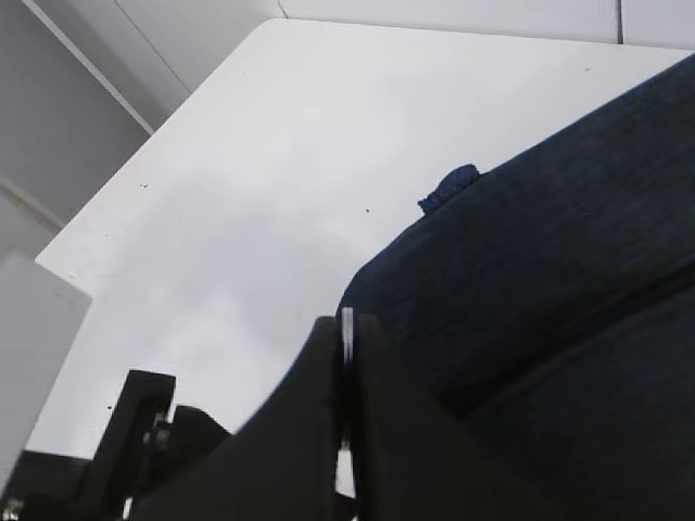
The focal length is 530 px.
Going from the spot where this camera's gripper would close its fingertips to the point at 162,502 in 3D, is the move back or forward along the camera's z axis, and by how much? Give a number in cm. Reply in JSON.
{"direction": "back", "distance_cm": 6.3}

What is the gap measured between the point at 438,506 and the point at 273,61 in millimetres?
643

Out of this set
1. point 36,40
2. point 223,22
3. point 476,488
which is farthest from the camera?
point 36,40

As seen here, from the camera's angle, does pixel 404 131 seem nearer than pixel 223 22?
Yes

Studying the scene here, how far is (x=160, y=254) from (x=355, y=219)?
21.3 cm

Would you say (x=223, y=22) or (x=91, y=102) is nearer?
(x=223, y=22)

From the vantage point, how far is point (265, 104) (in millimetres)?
596

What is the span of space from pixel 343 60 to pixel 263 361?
34.2 cm

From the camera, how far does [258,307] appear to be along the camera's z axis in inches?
16.80

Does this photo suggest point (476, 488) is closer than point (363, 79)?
Yes

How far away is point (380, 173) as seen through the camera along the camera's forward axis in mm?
453

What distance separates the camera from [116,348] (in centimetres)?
47.4

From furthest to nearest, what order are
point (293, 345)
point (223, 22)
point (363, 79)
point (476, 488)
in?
point (223, 22)
point (363, 79)
point (293, 345)
point (476, 488)

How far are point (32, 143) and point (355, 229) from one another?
93.7cm

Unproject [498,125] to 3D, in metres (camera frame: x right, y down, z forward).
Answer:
(0.118, -0.092, 0.426)

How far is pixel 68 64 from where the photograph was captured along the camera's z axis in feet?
3.779

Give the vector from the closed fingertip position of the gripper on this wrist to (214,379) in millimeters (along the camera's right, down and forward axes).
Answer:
(-102, 80, 285)

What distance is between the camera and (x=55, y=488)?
0.559 feet

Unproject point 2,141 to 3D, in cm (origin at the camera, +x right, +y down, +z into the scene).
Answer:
(-66.9, -19.2, 103.4)

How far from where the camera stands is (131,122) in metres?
1.283

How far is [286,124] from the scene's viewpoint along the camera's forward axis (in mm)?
555

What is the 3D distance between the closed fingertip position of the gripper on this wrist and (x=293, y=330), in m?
0.283

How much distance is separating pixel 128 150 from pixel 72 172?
0.157 metres

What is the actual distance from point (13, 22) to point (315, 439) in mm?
1265

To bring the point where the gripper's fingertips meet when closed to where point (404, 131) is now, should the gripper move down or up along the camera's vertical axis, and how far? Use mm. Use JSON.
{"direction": "up", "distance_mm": 122}

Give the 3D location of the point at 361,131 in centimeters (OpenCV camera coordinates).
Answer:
(1.0, -10.2, 49.5)

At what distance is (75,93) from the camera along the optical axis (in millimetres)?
1163
